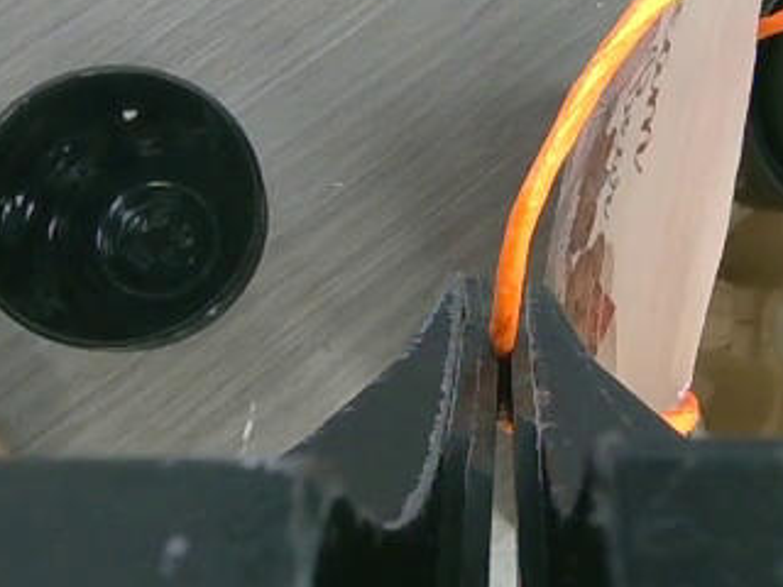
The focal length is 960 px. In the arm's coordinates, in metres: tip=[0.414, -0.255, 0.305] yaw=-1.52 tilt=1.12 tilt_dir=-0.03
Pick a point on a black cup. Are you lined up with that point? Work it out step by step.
Black cup: pixel (113, 223)
Going straight down, the gripper lands at: (389, 374)
Gap right in the picture ≈ -0.111 m
Gap up in the picture ≈ 0.056 m
Picture right, in the arm's axes = (cos(yaw), sin(yaw)) = (cos(-1.52), sin(-1.52)) = (0.051, -0.999)
Picture up, in the arm's axes = (-sin(yaw), cos(yaw)) = (0.999, 0.051)
Move = gap right × picture right + gap up × picture up = -0.111 × (0.051, -0.999) + 0.056 × (0.999, 0.051) = (0.050, 0.114) m
New position = tip + move = (0.414, -0.255) + (0.050, 0.114) = (0.464, -0.141) m
Length of the move = √(0.050² + 0.114²) = 0.124 m
Lined up (within 0.02 m)? 0.124 ≥ 0.02, so no
